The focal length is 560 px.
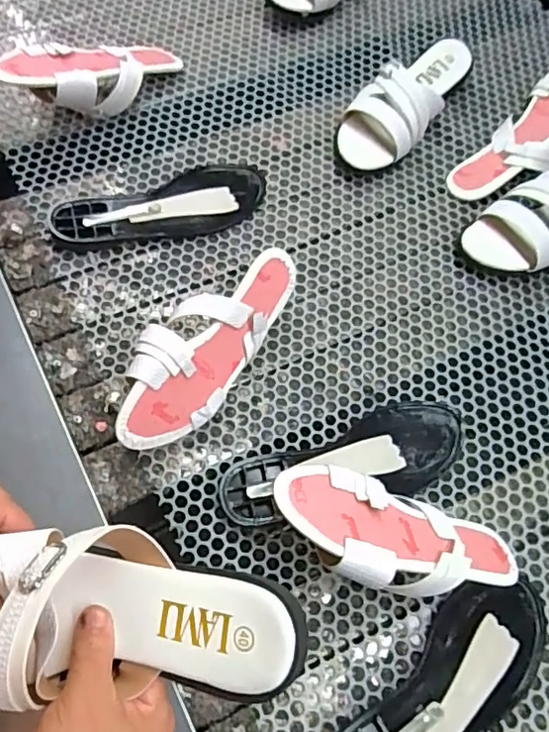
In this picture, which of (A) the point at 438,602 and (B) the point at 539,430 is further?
(B) the point at 539,430

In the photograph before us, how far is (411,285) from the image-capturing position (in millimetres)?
672

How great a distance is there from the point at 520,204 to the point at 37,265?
547 millimetres

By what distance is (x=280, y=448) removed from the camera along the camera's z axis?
56.3 centimetres

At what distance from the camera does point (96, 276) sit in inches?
24.16

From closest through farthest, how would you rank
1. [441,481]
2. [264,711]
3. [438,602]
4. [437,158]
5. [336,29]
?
[264,711]
[438,602]
[441,481]
[437,158]
[336,29]

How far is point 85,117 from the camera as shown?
69.5 cm

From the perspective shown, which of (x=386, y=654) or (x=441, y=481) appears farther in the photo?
(x=441, y=481)

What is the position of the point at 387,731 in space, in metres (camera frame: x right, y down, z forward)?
(0.090, 0.297, 0.449)

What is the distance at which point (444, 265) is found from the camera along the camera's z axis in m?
0.683

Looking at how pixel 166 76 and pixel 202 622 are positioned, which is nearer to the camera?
pixel 202 622

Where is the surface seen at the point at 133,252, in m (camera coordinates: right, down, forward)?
(-0.162, -0.127, 0.634)

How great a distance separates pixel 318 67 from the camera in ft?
2.670

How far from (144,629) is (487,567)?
1.072 ft

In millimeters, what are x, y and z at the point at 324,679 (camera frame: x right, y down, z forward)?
(42, 270, 475)

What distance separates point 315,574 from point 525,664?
195mm

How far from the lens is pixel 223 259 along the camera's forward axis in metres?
0.651

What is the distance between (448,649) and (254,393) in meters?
0.295

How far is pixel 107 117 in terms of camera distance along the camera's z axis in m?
0.699

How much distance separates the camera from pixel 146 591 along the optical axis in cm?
32.0

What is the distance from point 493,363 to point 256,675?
1.501 feet

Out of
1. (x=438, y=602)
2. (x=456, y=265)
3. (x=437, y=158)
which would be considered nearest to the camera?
(x=438, y=602)

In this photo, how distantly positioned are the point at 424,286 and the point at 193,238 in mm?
270
